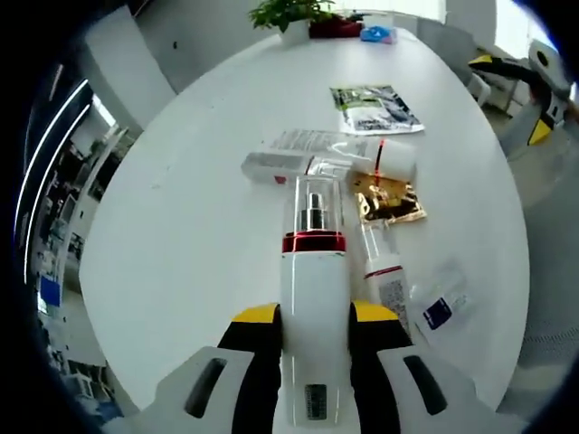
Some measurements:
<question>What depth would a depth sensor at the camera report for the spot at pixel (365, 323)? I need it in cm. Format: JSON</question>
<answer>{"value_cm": 8}</answer>
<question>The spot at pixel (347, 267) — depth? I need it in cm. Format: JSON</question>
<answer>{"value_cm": 10}</answer>
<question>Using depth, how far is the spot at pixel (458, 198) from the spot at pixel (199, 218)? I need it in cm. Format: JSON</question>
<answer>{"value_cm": 31}</answer>
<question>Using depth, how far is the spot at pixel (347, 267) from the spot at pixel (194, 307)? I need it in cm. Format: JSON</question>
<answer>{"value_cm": 17}</answer>
